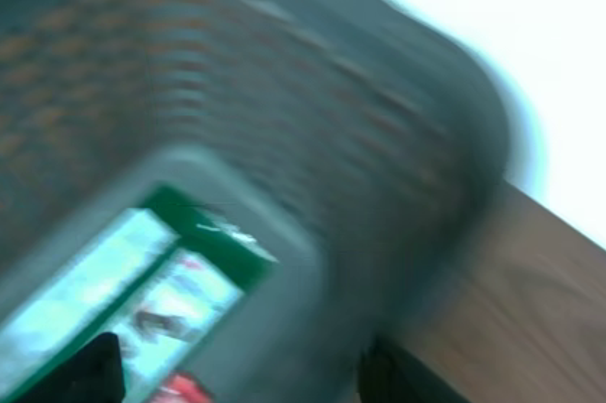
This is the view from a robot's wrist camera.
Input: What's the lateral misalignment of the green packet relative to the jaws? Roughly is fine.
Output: 0.07 m to the left
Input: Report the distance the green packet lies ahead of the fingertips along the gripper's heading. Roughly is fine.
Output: Roughly 0.29 m
